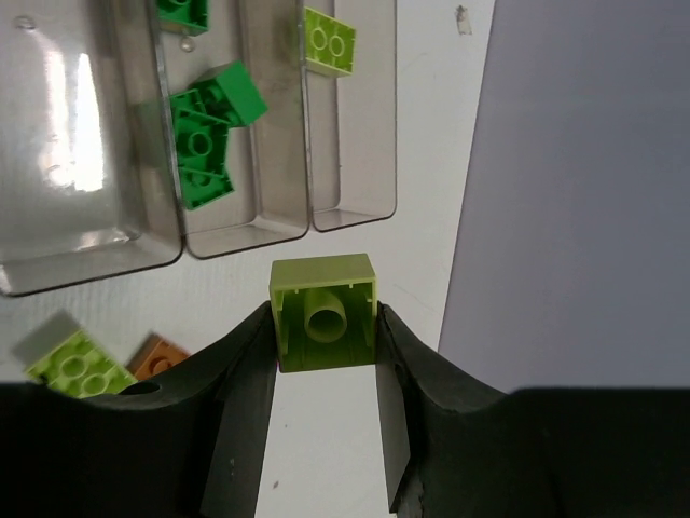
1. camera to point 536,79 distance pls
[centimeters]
41.1
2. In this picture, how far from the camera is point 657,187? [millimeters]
342
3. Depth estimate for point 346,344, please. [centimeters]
13.7
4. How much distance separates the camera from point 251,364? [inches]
3.9
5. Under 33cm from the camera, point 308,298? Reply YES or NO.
YES.
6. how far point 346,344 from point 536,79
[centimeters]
39.2
